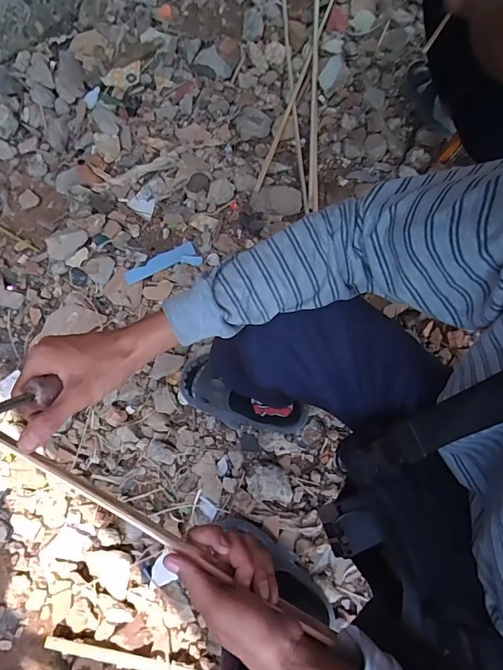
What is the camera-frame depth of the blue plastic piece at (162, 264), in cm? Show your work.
Edge pixels: (125, 279), (202, 257)
True size across the line of sight ≈ 21.2 cm
Size in pixels = sqrt((202 - 125)^2 + (279 - 257)^2) = 80 px
Focal length ≈ 420 px
Depth = focal length * true size / size in pixels = 420 * 21.2 / 80 = 111.3 cm
